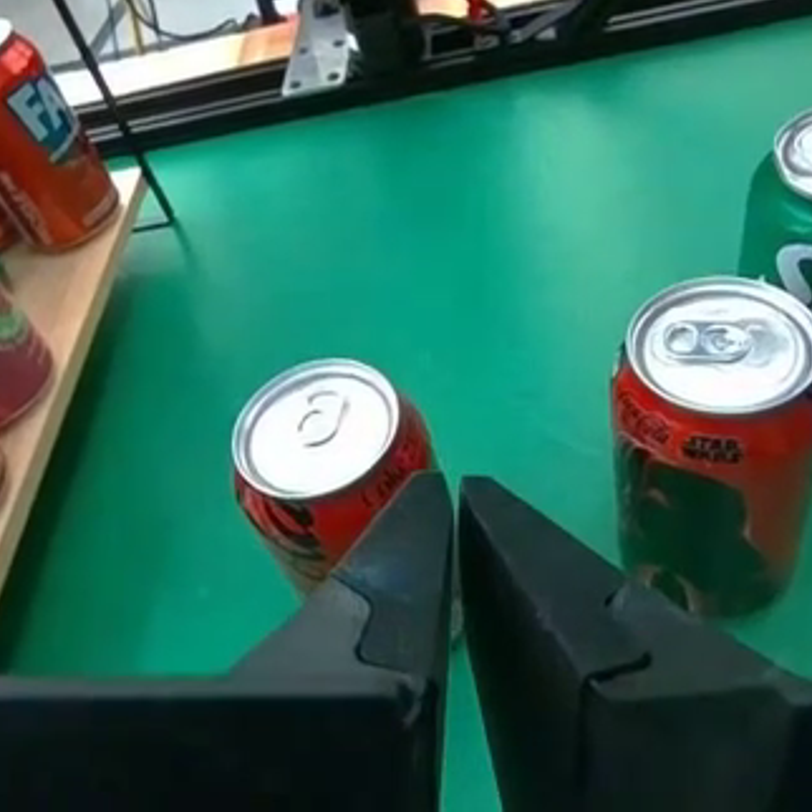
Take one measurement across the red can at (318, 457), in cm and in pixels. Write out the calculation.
Real size ~ 6.1 cm
Opposite edges: (253, 523), (392, 384)
Size in pixels = sqrt((392 - 253)**2 + (523 - 384)**2) = 197 px
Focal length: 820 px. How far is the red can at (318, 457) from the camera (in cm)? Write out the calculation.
Distance from the camera = focal length * real size / size in pixels = 820 * 6.1 / 197 = 25.4 cm
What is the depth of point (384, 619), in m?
0.066
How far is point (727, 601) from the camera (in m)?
0.287
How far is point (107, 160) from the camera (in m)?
0.667
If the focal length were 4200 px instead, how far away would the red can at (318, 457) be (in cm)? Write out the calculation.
Distance from the camera = focal length * real size / size in pixels = 4200 * 6.1 / 197 = 130.1 cm
